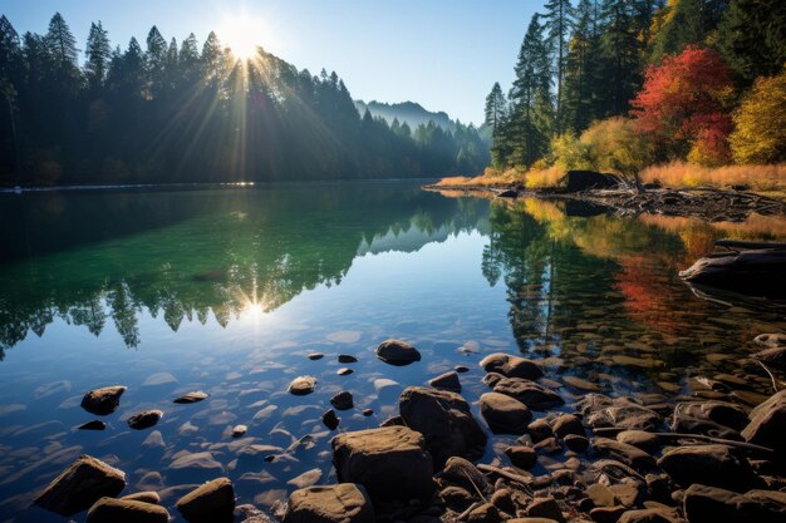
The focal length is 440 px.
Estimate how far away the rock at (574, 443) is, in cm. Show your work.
Edge pixels: (564, 443), (589, 443)
Actual size ≈ 30.5 cm
Size in the image = 589 − 564 = 25 px
Depth = focal length × actual size / size in the image = 440 × 30.5 / 25 = 536.8 cm
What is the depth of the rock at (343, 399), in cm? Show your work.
Edge pixels: (330, 401), (354, 401)
Actual size ≈ 35.2 cm
Size in the image = 354 − 330 = 24 px
Depth = focal length × actual size / size in the image = 440 × 35.2 / 24 = 645.3 cm
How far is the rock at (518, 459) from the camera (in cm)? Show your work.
Edge pixels: (505, 454), (537, 454)
Actual size ≈ 36.7 cm
Size in the image = 537 − 505 = 32 px
Depth = focal length × actual size / size in the image = 440 × 36.7 / 32 = 504.6 cm
